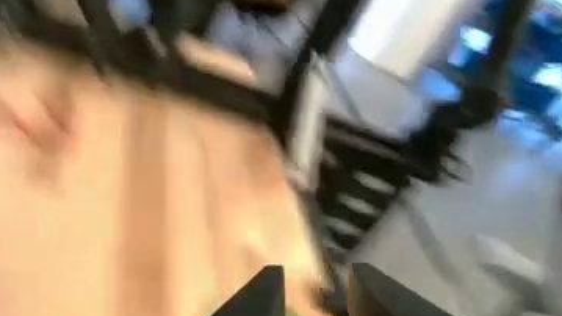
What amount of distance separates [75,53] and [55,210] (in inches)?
9.93

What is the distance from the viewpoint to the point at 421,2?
4.625 metres

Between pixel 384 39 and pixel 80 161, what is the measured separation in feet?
15.400

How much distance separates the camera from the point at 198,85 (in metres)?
0.612

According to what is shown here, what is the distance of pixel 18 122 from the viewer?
41.9 centimetres

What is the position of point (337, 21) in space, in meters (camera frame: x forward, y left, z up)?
(0.580, -0.063, 0.152)

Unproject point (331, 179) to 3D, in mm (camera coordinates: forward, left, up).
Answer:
(718, -70, -31)

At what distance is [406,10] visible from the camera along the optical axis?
15.371ft

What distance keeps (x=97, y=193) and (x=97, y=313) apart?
0.119m

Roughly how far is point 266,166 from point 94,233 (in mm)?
245

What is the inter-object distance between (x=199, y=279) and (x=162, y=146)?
169 millimetres

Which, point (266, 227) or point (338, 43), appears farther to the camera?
point (338, 43)

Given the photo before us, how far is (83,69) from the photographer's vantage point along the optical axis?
0.544 meters

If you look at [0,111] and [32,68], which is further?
[32,68]

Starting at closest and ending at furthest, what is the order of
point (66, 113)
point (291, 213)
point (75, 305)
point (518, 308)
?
point (75, 305) < point (66, 113) < point (291, 213) < point (518, 308)

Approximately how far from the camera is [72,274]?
0.321 meters

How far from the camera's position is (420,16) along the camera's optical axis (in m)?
4.682

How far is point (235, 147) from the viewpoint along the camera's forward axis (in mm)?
569

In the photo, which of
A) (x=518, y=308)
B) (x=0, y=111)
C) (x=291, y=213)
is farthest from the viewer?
(x=518, y=308)

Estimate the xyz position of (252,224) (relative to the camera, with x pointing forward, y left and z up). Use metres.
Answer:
(0.463, 0.026, -0.062)

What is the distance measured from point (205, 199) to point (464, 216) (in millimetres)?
3126

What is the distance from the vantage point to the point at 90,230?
1.177ft

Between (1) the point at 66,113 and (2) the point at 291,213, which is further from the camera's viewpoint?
(2) the point at 291,213
